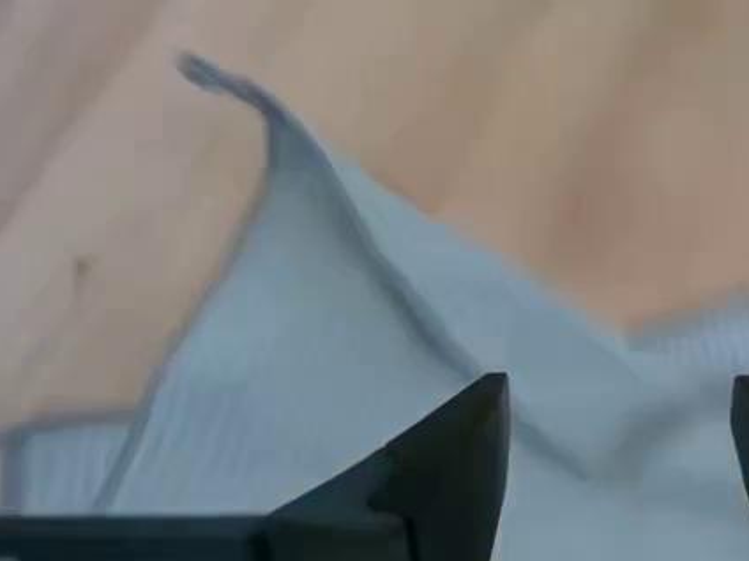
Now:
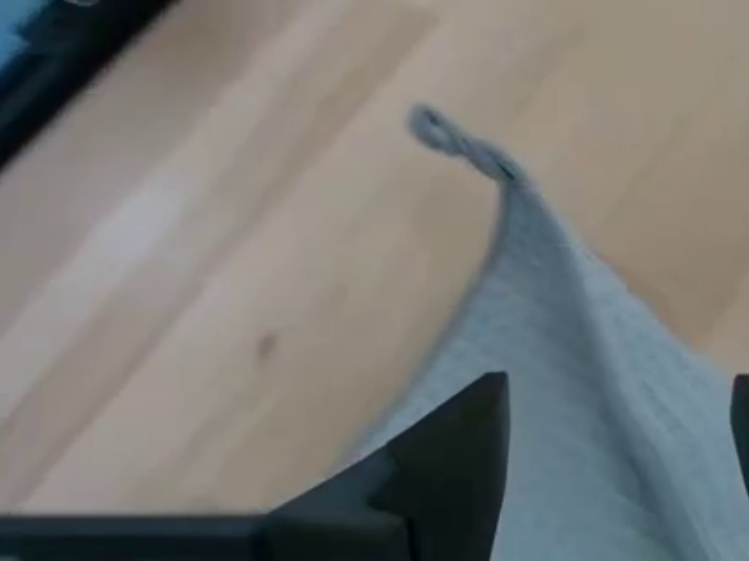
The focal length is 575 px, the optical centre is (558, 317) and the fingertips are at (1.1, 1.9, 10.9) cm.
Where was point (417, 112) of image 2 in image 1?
[184, 58]
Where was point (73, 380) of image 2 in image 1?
out of view
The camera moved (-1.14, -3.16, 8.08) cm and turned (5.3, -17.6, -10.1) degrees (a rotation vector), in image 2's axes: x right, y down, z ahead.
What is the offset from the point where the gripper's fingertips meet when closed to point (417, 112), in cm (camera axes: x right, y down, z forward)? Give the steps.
Same point in image 1: (184, 58)
Lens distortion: small, but there's too little parallax to triangulate reliably
Estimated depth ≈ 20.3 cm
Right of the camera = (x - centre x) · depth / focal length = (417 - 558) · 20.3 / 575 = -5.0 cm
Down from the camera = (y - centre y) · depth / focal length = (112 - 317) · 20.3 / 575 = -7.2 cm
From the fingertips = (right, down, depth) - fingertips = (-5.0, -7.2, 20.3) - (1.1, 1.9, 10.9) = (-6.1, -9.1, 9.4) cm
Between the fingers? no
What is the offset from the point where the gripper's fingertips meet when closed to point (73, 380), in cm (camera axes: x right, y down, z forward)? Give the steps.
Same point in image 1: out of view, so can't triangulate
Estimated depth ≈ 18.3 cm
Right of the camera ≈ -15.7 cm
Down from the camera ≈ 2.0 cm
From the fingertips = (right, down, depth) - fingertips = (-15.7, 2.0, 18.3) - (1.1, 1.9, 10.9) = (-16.8, 0.1, 7.4) cm
Between the fingers? no
